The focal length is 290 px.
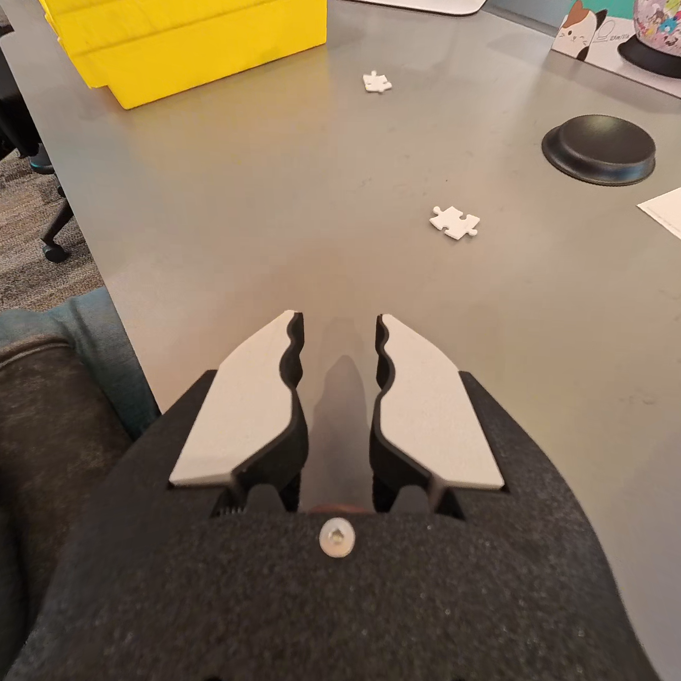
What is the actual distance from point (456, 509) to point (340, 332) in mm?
138

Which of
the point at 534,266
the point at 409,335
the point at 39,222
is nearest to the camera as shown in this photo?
the point at 409,335

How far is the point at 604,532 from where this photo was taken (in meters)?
0.136

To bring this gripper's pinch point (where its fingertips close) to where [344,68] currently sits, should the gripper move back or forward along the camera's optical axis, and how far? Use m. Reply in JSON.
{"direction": "forward", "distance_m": 0.200}

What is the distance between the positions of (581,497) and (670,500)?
0.138 feet

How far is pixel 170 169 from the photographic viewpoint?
26.9cm

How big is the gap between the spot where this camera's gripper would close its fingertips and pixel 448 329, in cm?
8.4

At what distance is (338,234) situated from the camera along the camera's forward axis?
0.227 m

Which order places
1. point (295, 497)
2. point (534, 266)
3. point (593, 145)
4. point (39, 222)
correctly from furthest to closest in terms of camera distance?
point (39, 222) → point (593, 145) → point (534, 266) → point (295, 497)

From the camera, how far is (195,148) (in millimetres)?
283

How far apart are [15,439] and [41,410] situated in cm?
2.3

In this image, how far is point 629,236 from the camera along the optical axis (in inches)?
8.47

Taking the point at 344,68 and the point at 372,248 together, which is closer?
the point at 372,248

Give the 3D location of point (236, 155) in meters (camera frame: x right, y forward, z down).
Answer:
(-0.100, 0.276, -0.179)

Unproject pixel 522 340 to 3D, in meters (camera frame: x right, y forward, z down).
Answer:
(0.116, 0.181, 0.000)

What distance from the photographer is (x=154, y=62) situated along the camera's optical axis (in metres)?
0.295

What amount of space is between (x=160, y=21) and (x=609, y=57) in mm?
468

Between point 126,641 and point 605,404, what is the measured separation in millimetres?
218

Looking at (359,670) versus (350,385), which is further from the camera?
(350,385)

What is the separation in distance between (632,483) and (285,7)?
0.525m

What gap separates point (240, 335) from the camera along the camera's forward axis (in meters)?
0.190

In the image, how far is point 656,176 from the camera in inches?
9.53

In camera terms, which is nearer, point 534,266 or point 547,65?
point 534,266

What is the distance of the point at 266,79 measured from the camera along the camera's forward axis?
0.338 m

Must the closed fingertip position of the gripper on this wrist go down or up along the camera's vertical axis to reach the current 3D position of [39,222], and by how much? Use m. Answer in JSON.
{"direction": "up", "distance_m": 0.500}

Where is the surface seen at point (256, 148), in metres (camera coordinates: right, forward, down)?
(-0.082, 0.280, -0.189)

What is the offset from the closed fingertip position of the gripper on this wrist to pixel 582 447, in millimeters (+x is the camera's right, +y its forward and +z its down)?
(130, 10, 68)
